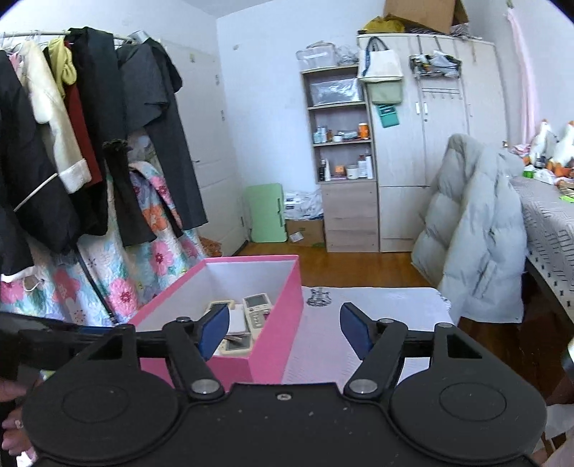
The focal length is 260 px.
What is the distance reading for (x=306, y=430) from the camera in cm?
4.5

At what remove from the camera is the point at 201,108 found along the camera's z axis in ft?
6.55

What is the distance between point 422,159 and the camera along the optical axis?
173.4 centimetres

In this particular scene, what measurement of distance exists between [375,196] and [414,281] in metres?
0.74

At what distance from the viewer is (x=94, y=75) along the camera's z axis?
0.65 m

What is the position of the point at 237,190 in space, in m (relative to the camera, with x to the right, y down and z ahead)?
(-0.455, -0.595, 2.628)

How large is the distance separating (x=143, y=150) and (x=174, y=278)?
0.65 meters

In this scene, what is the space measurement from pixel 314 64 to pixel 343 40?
438mm

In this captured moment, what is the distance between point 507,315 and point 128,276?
146.8 centimetres

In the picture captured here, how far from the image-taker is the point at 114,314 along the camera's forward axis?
0.88 metres

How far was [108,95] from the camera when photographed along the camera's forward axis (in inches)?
29.63

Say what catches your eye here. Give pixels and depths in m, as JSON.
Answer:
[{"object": "box", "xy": [276, 324], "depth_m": 0.330}, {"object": "remotes", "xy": [255, 313], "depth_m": 0.463}]

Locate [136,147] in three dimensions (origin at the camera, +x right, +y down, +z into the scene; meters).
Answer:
(-0.699, -0.486, 1.074)

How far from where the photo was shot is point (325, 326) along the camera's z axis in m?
0.45

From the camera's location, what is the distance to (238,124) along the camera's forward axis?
94.00 inches

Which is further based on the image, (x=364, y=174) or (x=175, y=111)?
(x=364, y=174)

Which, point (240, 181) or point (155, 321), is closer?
point (155, 321)

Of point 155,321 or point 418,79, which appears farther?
point 418,79
